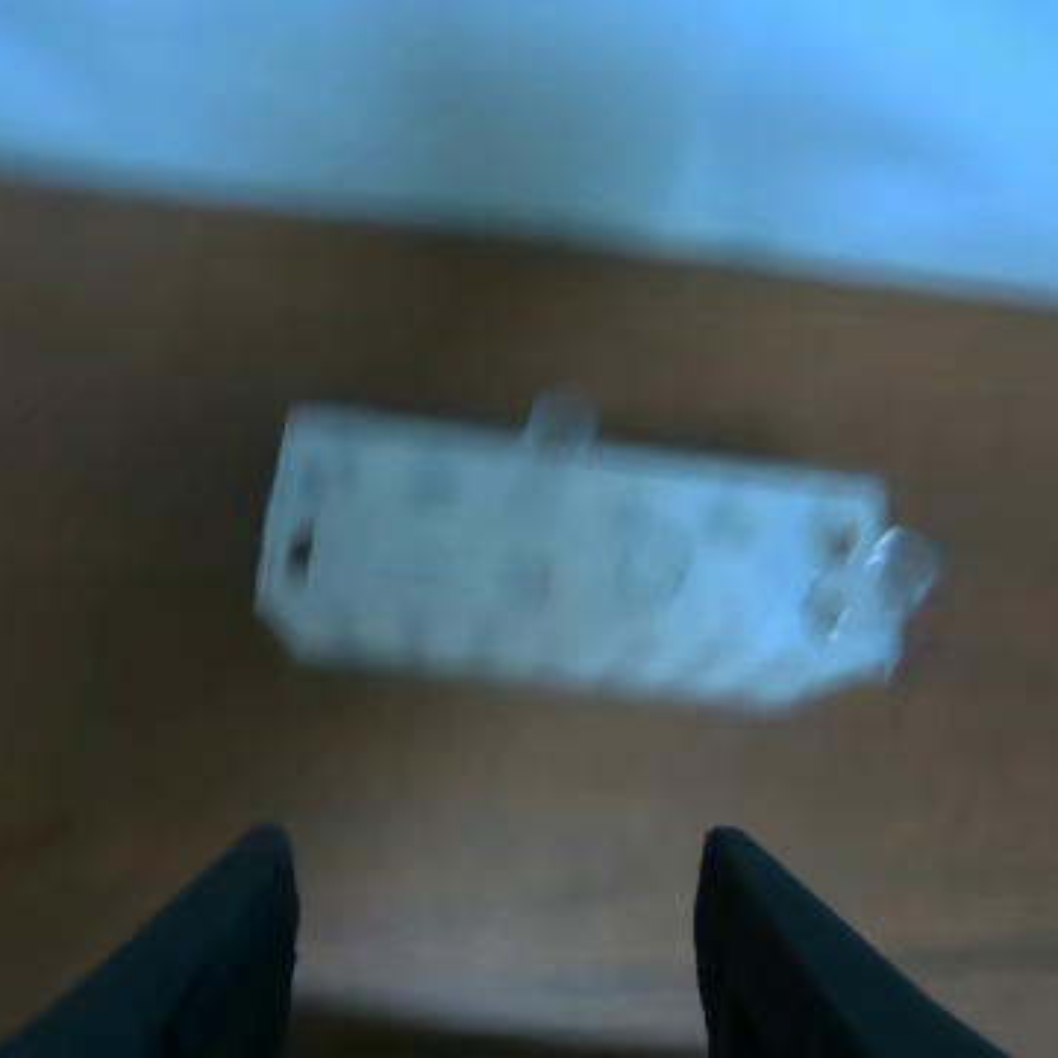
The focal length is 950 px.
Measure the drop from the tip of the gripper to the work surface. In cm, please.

24.7 cm

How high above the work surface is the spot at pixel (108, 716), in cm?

0.0 cm

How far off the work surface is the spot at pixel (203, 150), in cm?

2.2 cm

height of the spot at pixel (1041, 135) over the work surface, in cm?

8.9 cm

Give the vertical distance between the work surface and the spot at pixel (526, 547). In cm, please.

8.8 cm

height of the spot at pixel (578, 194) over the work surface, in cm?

2.6 cm

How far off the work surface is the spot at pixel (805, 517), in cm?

8.9 cm

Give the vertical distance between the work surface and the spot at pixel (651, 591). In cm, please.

8.7 cm

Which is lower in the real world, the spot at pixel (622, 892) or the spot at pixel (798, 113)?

the spot at pixel (622, 892)

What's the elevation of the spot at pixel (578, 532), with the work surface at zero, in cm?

8.8 cm

